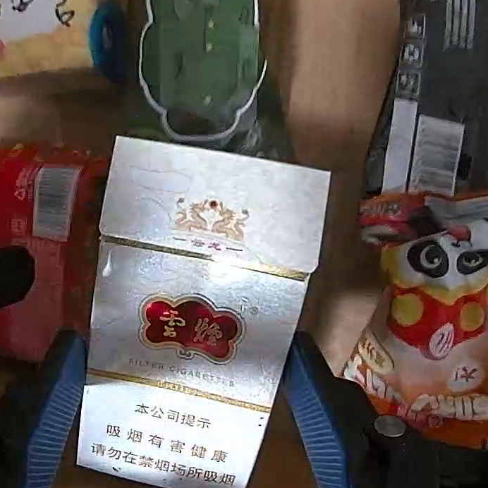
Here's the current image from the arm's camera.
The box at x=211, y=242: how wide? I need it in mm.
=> Close to 55 mm.
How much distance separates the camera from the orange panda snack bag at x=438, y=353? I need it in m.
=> Roughly 0.124 m.
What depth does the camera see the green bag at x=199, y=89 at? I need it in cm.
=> It's about 14.8 cm away.
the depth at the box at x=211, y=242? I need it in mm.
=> It's roughly 111 mm from the lens.
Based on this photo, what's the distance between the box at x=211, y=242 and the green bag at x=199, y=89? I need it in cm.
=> ~6.4 cm
